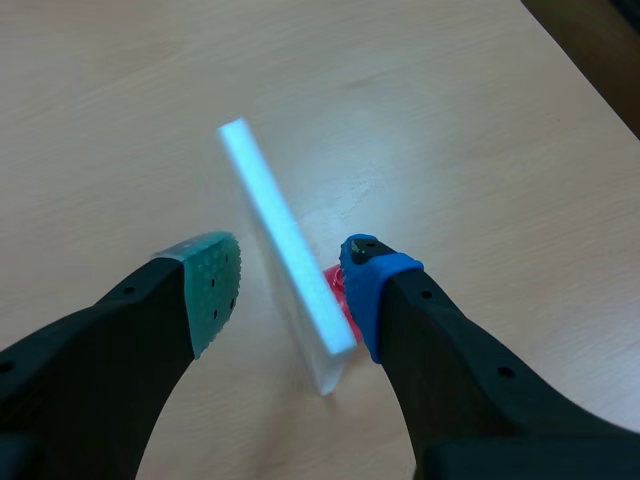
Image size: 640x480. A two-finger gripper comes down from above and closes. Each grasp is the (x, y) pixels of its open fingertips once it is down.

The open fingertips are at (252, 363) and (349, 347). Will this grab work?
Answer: No

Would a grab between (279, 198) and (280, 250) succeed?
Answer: No

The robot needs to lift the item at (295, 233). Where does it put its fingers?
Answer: [[247, 243], [314, 214]]

